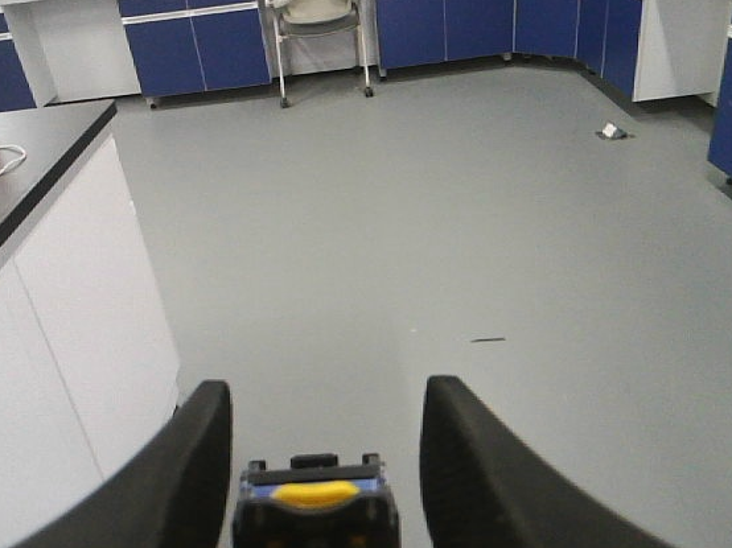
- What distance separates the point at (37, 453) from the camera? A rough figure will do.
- 0.92 m
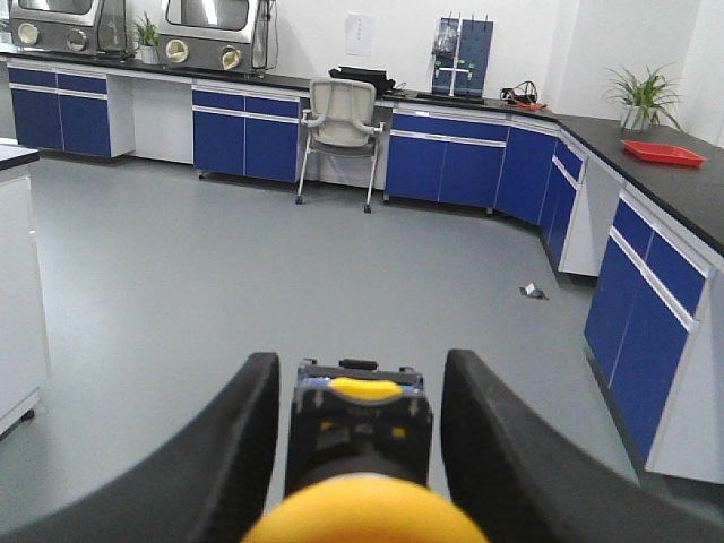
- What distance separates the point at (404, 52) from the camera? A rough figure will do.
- 4.50 m
